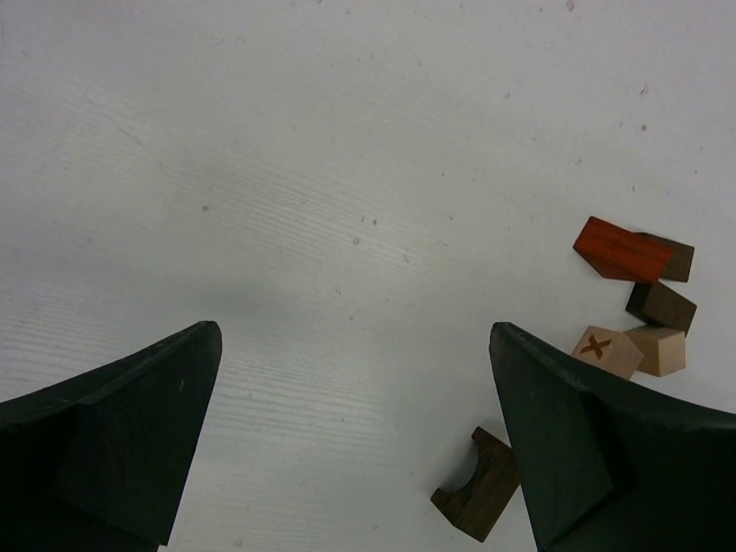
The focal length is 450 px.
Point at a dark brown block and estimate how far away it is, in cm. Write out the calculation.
Location: (658, 305)
Edges: (655, 324), (668, 288)
Size in pixels = sqrt((668 - 655)**2 + (324 - 288)**2) = 38 px
Real size ~ 3.1 cm
Depth = focal length * real size / size in pixels = 450 * 3.1 / 38 = 36.7 cm
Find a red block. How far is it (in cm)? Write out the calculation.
Location: (619, 253)
Edges: (612, 278), (630, 232)
Size in pixels = sqrt((630 - 612)**2 + (278 - 232)**2) = 49 px
Real size ~ 3.5 cm
Depth = focal length * real size / size in pixels = 450 * 3.5 / 49 = 32.1 cm
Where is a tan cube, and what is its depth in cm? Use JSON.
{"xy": [606, 350], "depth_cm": 31.8}
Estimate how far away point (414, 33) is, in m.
0.270
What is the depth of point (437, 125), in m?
0.280
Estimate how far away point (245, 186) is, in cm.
24.0
